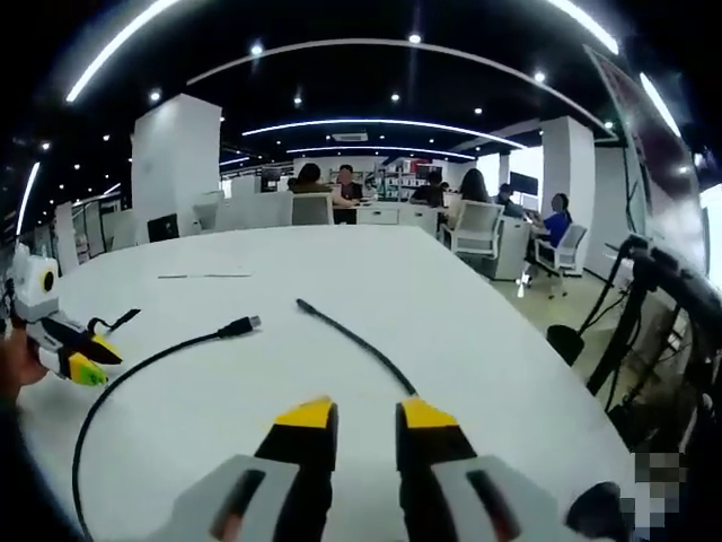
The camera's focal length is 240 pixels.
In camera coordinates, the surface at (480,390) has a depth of 0.18 m.
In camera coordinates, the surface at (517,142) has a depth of 4.22 m.
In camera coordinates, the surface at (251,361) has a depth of 0.21 m.
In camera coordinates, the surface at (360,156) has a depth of 5.43 m.
